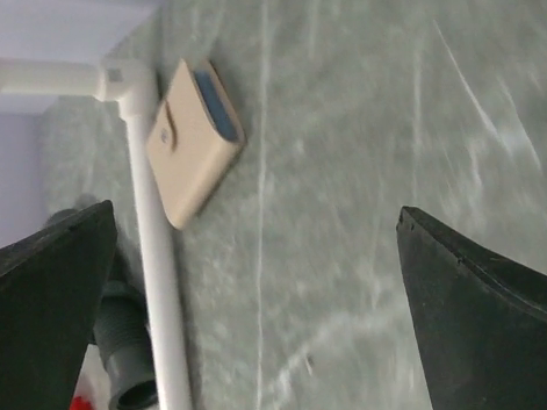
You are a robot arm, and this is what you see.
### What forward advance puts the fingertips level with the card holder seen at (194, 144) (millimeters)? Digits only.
133

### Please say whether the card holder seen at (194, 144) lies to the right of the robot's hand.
no

